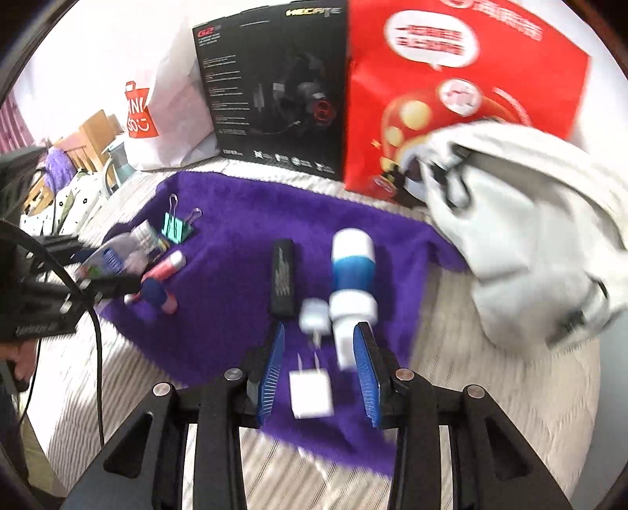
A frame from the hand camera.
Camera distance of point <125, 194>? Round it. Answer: 33 centimeters
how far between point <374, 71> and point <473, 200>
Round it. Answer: 14 centimeters
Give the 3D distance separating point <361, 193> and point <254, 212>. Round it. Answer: 13 centimeters
